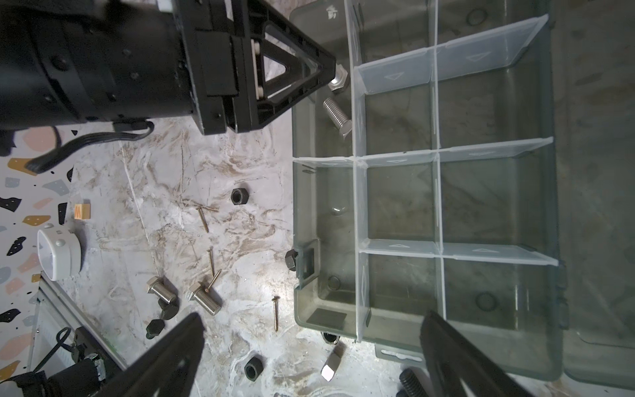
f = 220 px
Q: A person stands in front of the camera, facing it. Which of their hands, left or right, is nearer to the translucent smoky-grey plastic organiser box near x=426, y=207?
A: left
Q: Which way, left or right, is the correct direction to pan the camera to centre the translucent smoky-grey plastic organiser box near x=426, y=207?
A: right
